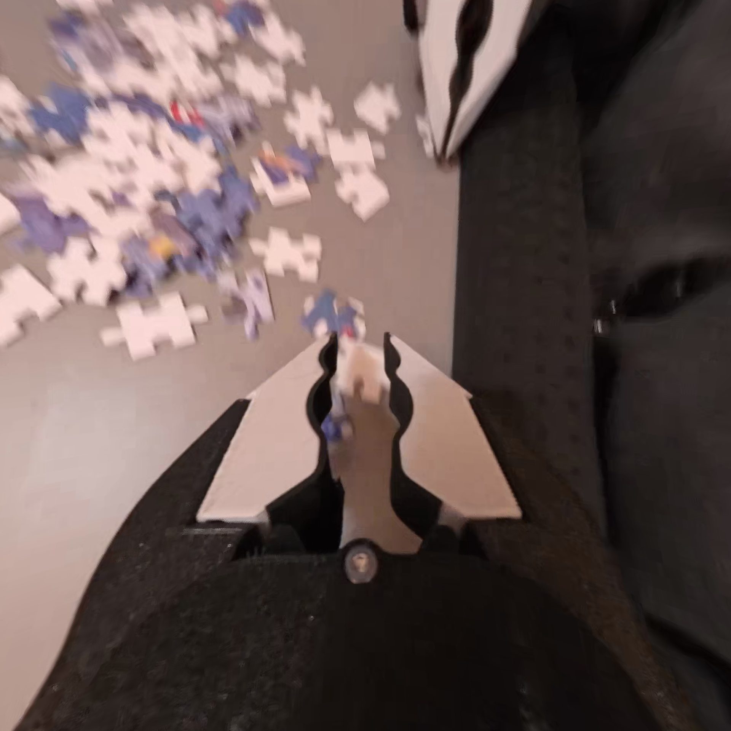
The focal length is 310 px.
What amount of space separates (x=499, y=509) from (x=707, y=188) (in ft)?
0.742

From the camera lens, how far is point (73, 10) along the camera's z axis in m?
0.195

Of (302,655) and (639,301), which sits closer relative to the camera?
(302,655)

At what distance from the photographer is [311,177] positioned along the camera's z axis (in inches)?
8.19

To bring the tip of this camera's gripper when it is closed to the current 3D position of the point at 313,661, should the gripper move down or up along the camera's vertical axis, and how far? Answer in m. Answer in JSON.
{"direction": "down", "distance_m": 0.054}

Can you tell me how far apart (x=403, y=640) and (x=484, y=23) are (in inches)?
11.96

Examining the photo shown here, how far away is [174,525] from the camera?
6.1 cm

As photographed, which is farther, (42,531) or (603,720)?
(42,531)

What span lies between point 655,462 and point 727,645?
0.235ft

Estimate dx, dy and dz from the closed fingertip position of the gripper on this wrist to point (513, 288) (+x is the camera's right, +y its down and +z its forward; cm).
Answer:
(9.7, -3.7, 5.0)

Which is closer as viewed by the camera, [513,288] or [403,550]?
[403,550]

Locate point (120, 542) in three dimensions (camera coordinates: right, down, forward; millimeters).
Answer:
(-47, 34, 58)

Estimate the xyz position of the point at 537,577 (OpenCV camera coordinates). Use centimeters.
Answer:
(3.0, 3.7, 5.3)

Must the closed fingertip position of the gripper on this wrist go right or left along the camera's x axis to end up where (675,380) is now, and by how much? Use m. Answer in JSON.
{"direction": "right", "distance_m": 0.155}

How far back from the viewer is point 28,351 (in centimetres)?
15.1

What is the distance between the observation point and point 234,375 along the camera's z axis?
171mm

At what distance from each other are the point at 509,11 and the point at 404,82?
89 millimetres

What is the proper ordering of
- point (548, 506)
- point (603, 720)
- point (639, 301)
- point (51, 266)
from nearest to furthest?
point (603, 720), point (548, 506), point (51, 266), point (639, 301)

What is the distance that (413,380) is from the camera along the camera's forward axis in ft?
0.336

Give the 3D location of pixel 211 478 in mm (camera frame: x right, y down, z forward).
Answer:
(-35, 26, 70)

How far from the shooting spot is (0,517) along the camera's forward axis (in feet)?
0.446

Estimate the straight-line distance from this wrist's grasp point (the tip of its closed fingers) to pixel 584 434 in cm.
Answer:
15.1

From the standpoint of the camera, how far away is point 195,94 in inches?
7.93

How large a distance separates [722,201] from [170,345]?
0.302 metres

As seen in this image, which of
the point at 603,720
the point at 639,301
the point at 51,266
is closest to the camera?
the point at 603,720

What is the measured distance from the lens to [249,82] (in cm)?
21.3

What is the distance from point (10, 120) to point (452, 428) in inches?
11.23
